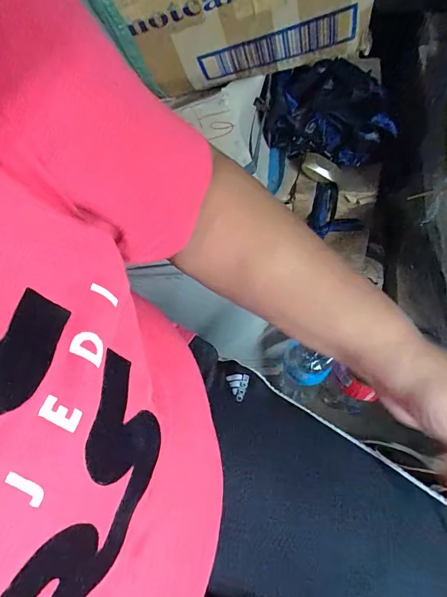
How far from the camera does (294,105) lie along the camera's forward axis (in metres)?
0.472

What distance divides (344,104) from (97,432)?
1.567ft

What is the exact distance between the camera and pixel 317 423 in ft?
1.053

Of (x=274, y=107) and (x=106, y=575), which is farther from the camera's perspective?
(x=274, y=107)

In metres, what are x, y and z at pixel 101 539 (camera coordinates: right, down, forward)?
(-0.045, 0.089, 0.138)

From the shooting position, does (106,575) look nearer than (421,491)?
Yes

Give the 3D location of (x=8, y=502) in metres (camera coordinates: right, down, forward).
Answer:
(-0.063, 0.060, 0.110)

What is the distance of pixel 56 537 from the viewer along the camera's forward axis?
0.396 feet

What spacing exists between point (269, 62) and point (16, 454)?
42.3 cm

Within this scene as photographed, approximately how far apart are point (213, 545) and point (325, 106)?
0.477m

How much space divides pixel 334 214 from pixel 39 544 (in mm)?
495

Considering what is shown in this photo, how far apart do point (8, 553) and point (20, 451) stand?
0.028m

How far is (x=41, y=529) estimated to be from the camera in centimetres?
11.7

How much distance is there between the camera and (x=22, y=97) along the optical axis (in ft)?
0.595

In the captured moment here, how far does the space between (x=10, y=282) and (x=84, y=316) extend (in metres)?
0.028

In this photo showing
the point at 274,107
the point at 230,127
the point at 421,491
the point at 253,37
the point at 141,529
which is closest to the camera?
the point at 141,529

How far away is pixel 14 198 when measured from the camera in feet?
0.408

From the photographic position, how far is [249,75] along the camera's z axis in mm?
409

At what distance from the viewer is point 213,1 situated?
1.086ft

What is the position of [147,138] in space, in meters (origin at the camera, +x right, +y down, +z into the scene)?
(-0.047, -0.100, 0.234)

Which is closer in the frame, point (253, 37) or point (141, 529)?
point (141, 529)

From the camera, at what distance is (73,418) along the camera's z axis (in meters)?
0.126

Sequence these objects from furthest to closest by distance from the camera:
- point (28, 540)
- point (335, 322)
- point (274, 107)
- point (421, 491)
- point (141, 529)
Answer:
point (274, 107) > point (421, 491) > point (335, 322) > point (141, 529) > point (28, 540)
